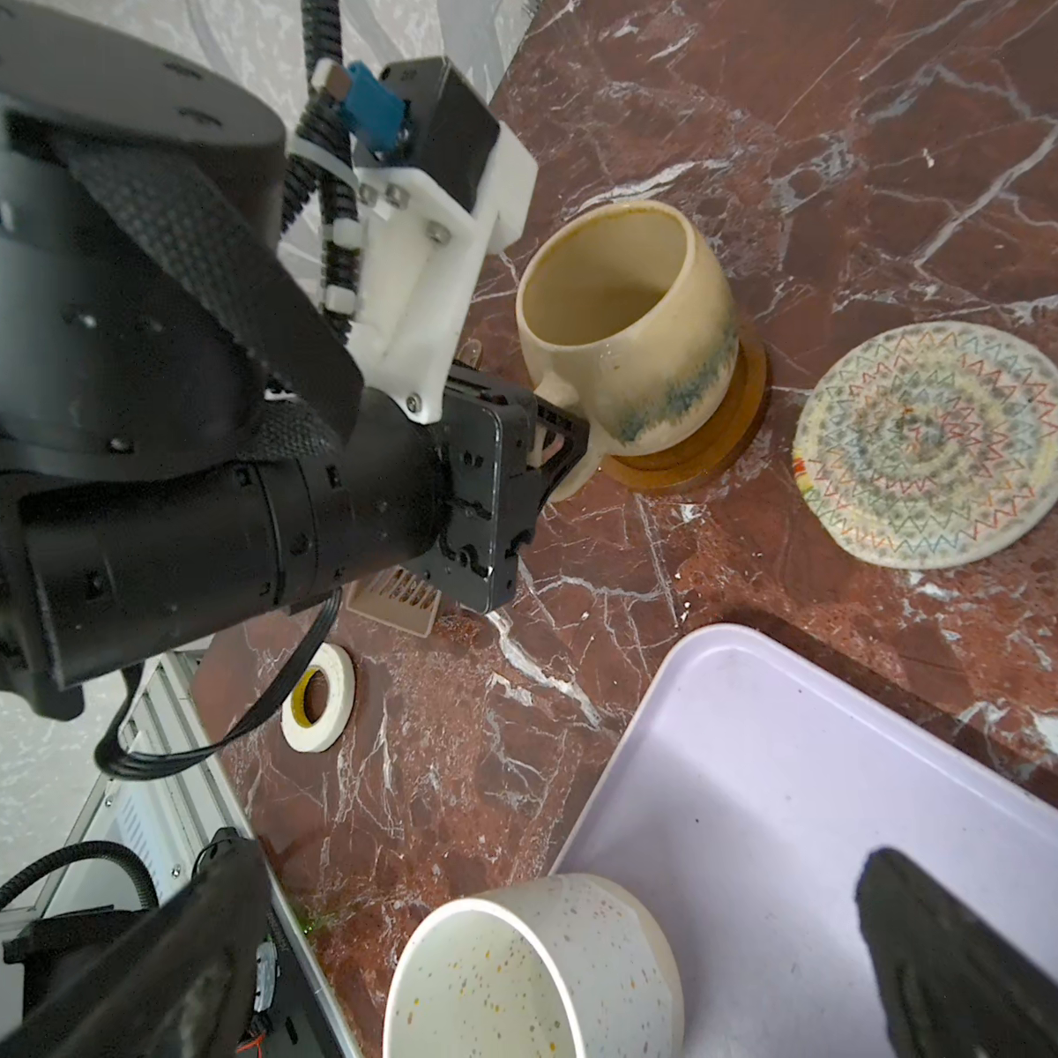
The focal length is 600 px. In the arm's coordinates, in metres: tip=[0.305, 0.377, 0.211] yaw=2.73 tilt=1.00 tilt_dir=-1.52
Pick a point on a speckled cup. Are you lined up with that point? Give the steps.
Speckled cup: pixel (549, 938)
Where the gripper would land if lowered vertically: (821, 822)
Gap right in the picture ≈ -0.074 m
Gap up in the picture ≈ -0.031 m
Picture right, in the arm's axes = (cos(yaw), sin(yaw)) = (cos(2.73), sin(2.73)) = (-0.916, 0.400)
Picture up, in the arm's axes = (-sin(yaw), cos(yaw)) = (-0.400, -0.916)
Move = gap right · picture right + gap up · picture up = -0.074 · (-0.916, 0.400) + (-0.031) · (-0.400, -0.916) = (0.080, -0.001) m
Goal = tip + move = (0.305, 0.377) + (0.080, -0.001) = (0.385, 0.376) m
Distance to move = √(0.080² + (-0.001)²) = 0.080 m
Lined up (within 0.02 m)? 0.080 ≥ 0.02, so no
